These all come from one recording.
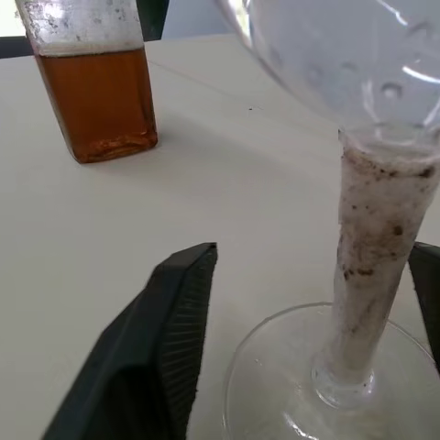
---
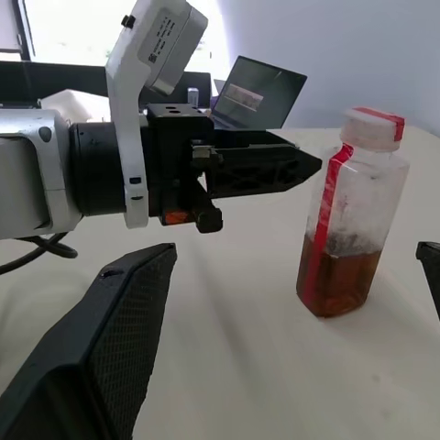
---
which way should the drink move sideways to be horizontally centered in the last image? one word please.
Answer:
left
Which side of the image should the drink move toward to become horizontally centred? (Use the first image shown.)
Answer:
right
